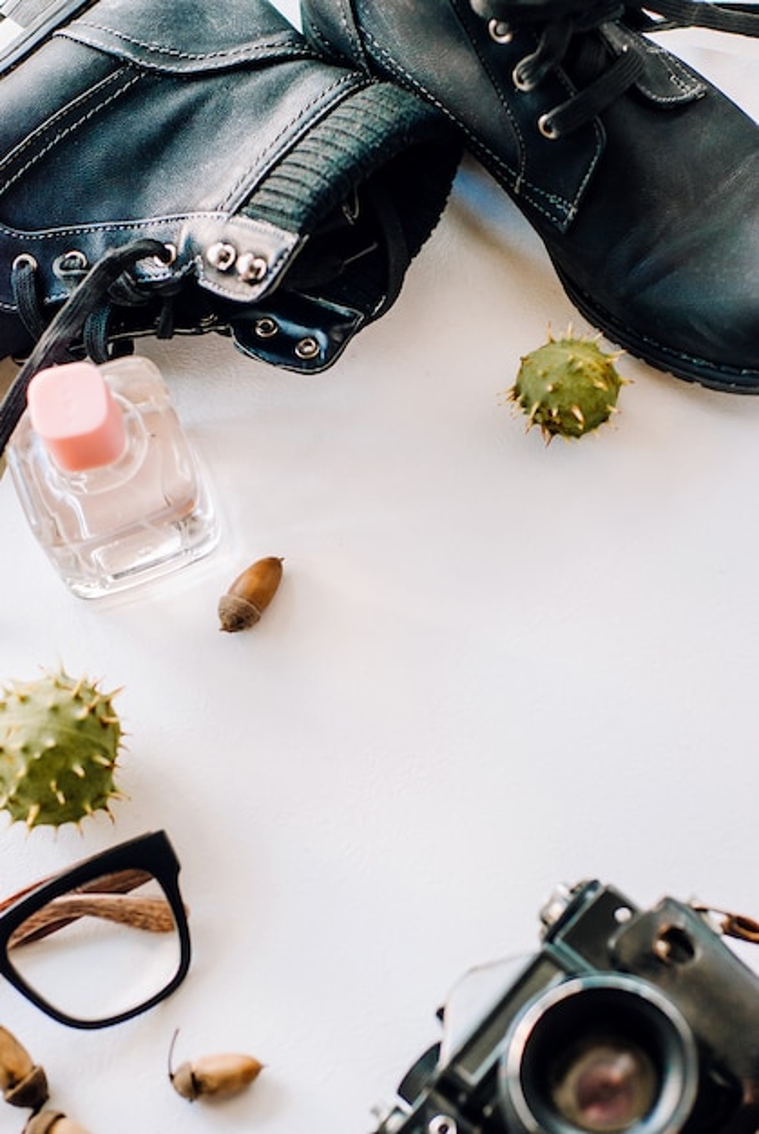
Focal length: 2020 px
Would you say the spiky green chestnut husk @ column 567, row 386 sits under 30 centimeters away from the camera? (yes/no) No.
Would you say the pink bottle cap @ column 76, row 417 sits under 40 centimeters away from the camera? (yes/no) No.
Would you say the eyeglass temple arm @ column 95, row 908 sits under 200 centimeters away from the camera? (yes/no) Yes.
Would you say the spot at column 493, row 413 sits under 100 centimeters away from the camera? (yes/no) Yes.
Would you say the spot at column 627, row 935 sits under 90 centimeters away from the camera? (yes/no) Yes.
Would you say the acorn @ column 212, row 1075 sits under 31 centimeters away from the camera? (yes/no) No.
